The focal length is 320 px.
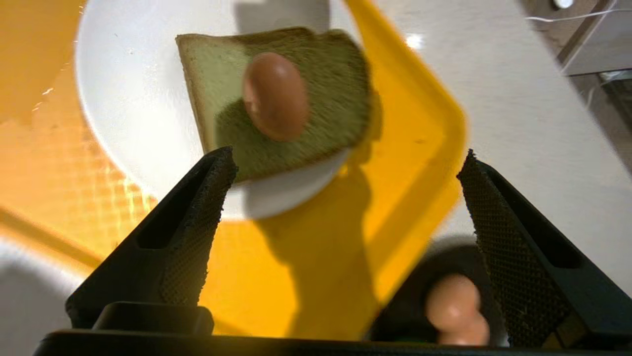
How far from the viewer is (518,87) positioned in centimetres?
31.9

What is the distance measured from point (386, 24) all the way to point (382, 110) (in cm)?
6.8

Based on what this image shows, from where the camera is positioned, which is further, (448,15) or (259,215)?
(448,15)

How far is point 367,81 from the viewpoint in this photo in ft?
0.75

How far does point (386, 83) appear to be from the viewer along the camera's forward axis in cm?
27.6

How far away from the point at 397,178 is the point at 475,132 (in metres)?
0.10

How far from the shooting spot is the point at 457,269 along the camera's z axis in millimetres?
331

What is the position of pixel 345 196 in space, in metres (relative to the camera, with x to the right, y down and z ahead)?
(0.025, 0.015, 0.286)

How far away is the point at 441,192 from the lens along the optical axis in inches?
11.23

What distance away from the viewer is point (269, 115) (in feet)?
0.64

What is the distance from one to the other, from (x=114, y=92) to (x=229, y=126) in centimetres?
7.6

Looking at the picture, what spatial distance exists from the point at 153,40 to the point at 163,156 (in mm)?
76

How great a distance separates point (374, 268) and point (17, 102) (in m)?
0.29

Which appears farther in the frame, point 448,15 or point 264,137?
point 448,15

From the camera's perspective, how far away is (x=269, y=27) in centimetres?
21.9

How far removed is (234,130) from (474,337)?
0.30 m

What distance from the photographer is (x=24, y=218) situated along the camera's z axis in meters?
0.21

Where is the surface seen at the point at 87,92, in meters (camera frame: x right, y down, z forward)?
(-0.144, -0.055, 0.197)

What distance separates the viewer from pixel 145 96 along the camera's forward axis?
0.21 metres

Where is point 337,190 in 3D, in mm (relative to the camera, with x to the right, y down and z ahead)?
(17, 10, 282)

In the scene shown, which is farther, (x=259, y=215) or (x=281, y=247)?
(x=281, y=247)

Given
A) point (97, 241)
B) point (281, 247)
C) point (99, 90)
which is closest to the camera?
point (99, 90)

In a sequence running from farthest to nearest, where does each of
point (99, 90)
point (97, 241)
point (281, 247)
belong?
point (281, 247), point (97, 241), point (99, 90)
